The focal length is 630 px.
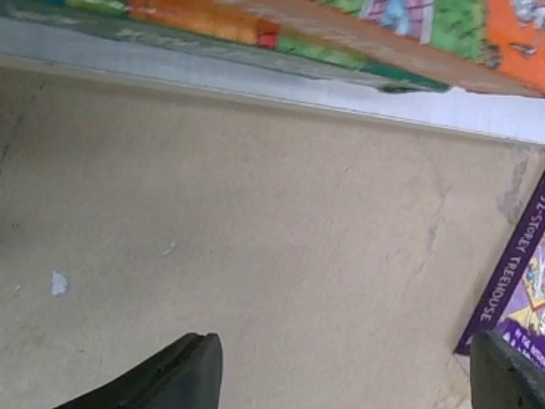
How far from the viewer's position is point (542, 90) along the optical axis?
106 millimetres

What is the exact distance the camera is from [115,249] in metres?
0.204

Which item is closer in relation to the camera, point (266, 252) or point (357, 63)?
point (357, 63)

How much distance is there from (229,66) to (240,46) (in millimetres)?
49

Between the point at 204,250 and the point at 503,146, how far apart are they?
0.209 meters

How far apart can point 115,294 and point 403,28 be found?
5.92 inches

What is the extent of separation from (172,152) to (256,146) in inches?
1.37

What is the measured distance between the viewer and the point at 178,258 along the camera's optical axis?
21.9 cm

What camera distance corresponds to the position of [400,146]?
0.956 ft

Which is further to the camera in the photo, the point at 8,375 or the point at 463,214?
the point at 463,214

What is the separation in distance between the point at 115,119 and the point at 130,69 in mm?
72

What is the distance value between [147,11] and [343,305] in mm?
209

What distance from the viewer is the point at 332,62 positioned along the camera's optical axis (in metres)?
0.107

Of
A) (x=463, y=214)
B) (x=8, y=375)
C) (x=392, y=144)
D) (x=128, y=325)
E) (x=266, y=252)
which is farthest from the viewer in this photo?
(x=463, y=214)

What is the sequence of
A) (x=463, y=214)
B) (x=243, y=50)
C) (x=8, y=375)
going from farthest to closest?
(x=463, y=214)
(x=8, y=375)
(x=243, y=50)

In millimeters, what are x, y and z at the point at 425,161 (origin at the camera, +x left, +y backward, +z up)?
(-75, -305, 21)

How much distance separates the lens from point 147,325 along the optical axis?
0.214m

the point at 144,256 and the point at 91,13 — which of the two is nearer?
the point at 91,13

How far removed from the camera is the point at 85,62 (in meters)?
0.126

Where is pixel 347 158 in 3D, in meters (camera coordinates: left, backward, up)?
(-0.032, -0.269, 0.020)

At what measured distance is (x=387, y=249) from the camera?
0.292m

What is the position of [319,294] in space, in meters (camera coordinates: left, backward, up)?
(-0.020, -0.265, -0.038)

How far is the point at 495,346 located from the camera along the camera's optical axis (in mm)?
123
